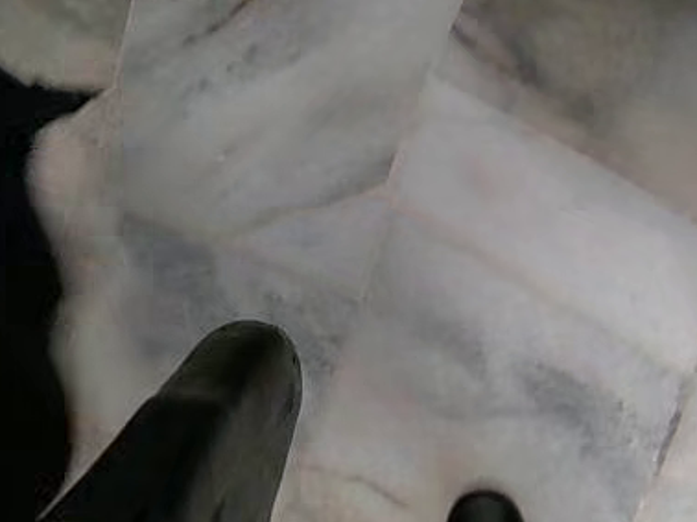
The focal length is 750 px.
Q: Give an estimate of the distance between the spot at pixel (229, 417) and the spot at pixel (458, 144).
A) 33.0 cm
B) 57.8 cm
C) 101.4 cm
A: B
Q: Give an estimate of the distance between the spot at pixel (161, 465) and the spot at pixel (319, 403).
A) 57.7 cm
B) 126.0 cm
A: A
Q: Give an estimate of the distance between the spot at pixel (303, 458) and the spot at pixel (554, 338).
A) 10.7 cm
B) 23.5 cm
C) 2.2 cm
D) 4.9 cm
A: B
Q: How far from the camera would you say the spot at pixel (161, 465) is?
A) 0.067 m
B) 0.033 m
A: A
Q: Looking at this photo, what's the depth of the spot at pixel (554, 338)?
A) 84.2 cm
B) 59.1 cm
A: B
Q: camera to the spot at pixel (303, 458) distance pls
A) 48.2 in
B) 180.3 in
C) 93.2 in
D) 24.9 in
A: D
